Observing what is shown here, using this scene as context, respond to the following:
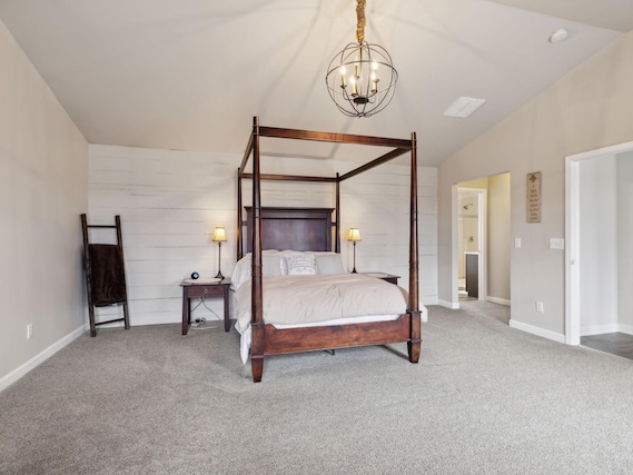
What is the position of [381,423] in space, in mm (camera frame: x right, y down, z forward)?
(403, 1157, 2254)

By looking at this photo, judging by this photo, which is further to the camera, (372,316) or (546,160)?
(546,160)

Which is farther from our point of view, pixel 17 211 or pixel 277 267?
pixel 277 267

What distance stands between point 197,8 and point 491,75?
295cm

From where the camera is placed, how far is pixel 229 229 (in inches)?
205

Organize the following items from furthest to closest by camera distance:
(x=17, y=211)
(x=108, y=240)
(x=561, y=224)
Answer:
(x=108, y=240)
(x=561, y=224)
(x=17, y=211)

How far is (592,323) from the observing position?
4370 millimetres

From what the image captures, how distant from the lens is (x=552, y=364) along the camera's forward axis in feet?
10.7

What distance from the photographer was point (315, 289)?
3.26m

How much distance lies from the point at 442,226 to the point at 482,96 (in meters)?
2.47

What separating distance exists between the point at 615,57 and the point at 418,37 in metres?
1.94

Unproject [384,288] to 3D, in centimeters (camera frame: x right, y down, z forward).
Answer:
(64, 48, 338)

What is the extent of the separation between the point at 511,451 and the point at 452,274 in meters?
4.18

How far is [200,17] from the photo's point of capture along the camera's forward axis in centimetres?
297

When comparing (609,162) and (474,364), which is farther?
(609,162)

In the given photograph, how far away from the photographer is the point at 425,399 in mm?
2571

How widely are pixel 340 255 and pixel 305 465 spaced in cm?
356

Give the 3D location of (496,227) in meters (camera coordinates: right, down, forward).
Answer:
(3.25, -0.18, 6.47)

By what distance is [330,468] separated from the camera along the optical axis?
1.82 meters

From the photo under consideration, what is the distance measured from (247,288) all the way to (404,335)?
157cm

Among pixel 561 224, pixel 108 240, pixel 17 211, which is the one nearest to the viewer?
pixel 17 211

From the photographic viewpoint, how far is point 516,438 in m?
2.06

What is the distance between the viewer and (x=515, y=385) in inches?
110
